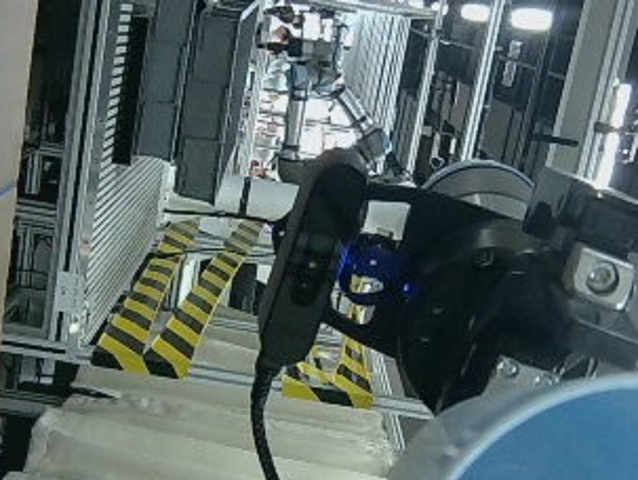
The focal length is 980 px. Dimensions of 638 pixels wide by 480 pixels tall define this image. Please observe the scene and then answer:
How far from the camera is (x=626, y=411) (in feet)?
0.601

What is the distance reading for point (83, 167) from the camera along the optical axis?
1868mm

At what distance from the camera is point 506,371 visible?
306mm

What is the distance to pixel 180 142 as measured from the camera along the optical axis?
2148mm

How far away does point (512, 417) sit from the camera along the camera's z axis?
0.165 meters

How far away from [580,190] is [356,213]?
0.103 meters

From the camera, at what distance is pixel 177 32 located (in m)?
2.086

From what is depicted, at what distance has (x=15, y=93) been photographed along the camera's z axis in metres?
1.170

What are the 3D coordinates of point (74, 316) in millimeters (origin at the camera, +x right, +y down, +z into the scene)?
(-492, 155, 1964)

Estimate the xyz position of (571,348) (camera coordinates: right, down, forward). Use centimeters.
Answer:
(7.0, 3.0, 26.9)

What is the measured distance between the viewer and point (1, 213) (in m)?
1.199

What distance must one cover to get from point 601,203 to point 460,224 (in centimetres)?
10.4

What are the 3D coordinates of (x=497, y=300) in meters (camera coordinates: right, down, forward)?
(0.057, 0.019, 0.309)

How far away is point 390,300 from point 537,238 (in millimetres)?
62

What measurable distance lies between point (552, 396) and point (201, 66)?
2.022 m

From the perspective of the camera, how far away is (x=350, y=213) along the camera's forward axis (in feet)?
1.192
